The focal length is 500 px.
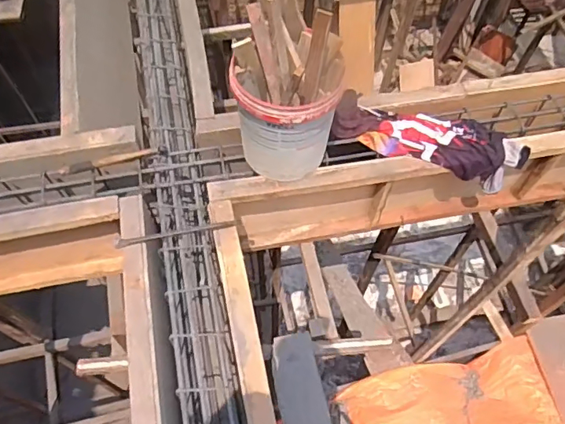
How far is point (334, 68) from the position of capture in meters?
1.329

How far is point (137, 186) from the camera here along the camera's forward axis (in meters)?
1.672

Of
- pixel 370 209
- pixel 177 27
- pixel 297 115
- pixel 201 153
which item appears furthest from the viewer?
pixel 177 27

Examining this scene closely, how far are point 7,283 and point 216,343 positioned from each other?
0.805 meters

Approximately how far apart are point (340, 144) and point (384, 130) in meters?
0.161

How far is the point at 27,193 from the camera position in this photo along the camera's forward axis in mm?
1626

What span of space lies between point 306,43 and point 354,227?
807 millimetres

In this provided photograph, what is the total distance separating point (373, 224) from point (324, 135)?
0.537 metres

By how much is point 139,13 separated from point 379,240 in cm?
172.8

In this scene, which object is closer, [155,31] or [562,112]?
[562,112]

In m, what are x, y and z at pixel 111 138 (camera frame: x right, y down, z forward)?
(-0.552, -0.238, 1.625)

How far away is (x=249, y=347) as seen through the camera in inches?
52.24

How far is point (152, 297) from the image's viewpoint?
1.411 m

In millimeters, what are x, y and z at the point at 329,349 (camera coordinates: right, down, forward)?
(162, 470, 1715)

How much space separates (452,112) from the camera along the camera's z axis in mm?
1788

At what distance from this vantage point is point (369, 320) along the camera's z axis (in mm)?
2857

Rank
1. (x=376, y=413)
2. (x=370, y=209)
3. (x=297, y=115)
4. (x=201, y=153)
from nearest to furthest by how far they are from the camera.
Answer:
(x=297, y=115) < (x=201, y=153) < (x=370, y=209) < (x=376, y=413)

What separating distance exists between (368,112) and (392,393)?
159.9 cm

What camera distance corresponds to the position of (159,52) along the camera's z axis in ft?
7.197

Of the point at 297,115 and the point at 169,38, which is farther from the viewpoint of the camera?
the point at 169,38

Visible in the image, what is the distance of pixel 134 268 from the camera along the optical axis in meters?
1.418

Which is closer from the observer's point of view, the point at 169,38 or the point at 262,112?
the point at 262,112

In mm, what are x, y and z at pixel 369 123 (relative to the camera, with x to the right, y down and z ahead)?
(295, -299, 1703)
